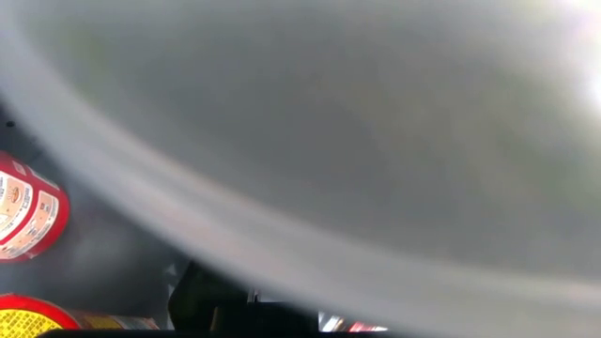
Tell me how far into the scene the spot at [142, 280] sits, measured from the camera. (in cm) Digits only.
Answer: 23.0
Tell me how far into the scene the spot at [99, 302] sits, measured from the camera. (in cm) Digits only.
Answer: 22.0
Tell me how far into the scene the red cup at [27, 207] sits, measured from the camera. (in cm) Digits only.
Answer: 20.1
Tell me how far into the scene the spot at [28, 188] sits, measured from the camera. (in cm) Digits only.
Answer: 20.2
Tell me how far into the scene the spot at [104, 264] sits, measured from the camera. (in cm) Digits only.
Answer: 22.8
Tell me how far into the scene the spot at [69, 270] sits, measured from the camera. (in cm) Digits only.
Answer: 22.4
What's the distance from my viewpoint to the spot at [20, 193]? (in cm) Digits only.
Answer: 19.6
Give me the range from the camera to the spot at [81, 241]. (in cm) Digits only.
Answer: 23.2
